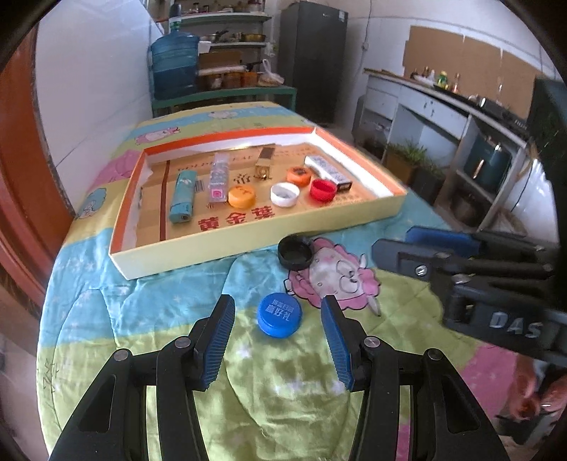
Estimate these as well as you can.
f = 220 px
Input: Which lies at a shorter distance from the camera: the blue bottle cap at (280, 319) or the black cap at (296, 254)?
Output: blue bottle cap
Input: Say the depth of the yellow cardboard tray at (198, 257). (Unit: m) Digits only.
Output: 0.163
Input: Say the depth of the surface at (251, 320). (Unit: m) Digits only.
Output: 0.142
